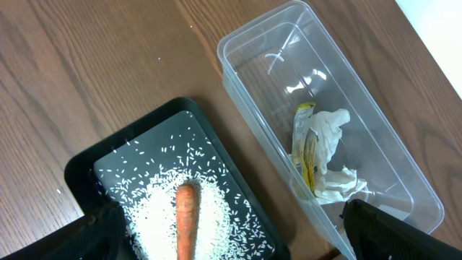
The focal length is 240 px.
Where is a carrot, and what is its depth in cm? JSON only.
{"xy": [186, 204], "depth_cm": 31.1}
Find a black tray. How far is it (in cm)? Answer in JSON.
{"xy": [84, 180], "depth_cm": 31.6}
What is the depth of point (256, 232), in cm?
34.0
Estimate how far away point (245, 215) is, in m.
0.34
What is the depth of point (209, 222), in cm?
33.3
